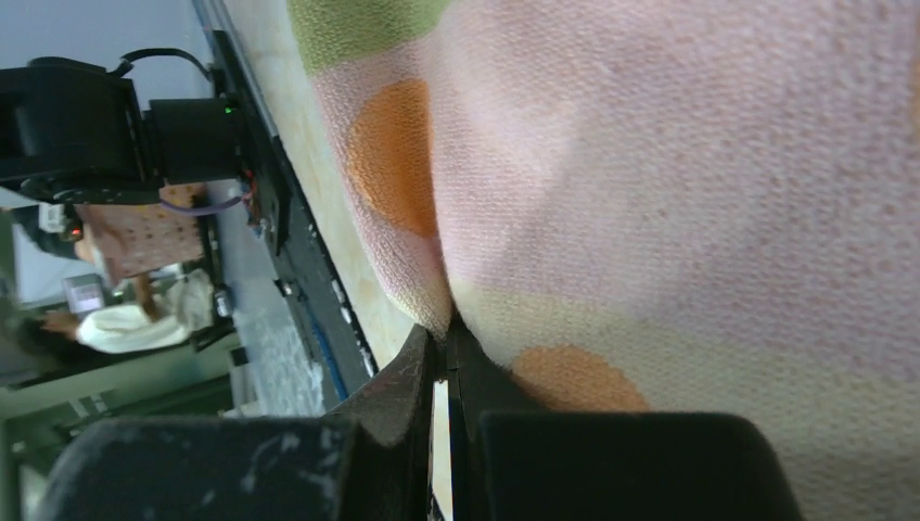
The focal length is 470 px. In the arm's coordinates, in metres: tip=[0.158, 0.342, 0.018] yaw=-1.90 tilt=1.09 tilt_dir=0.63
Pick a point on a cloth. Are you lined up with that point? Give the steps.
Cloth: pixel (630, 165)
Spot straight below the gripper: (448, 328)
Error right in the picture ≈ 0.067 m
Error up in the picture ≈ 0.059 m
Picture right, in the arm's axes = (cos(yaw), sin(yaw)) = (cos(-1.90), sin(-1.90)) = (-0.323, -0.946)
Picture up, in the arm's axes = (-sin(yaw), cos(yaw)) = (0.946, -0.323)
Move = error right × picture right + error up × picture up = 0.067 × (-0.323, -0.946) + 0.059 × (0.946, -0.323) = (0.034, -0.082) m
New position = tip + move = (0.158, 0.342) + (0.034, -0.082) = (0.192, 0.260) m
Length of the move = √(0.034² + (-0.082)²) = 0.089 m
Lined up (within 0.02 m)? 0.089 ≥ 0.02, so no
